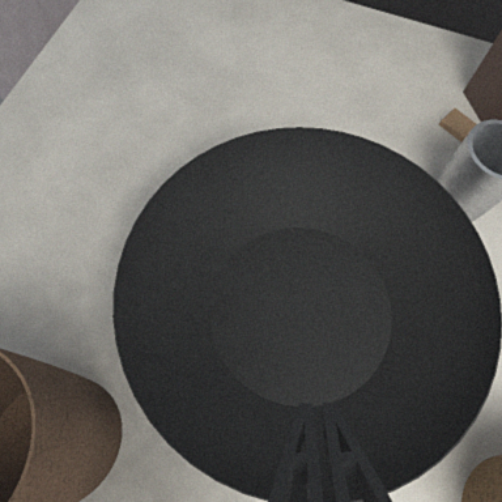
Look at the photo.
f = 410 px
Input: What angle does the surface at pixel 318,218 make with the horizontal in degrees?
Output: around 39°
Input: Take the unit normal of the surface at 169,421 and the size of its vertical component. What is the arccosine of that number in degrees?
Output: around 66°
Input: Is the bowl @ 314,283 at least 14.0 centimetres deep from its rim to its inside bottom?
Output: no
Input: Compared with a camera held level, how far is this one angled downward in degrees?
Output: around 67°
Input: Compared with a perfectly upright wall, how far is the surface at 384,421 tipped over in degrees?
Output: around 44°
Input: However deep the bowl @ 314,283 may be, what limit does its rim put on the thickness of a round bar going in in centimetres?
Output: around 24.8 centimetres
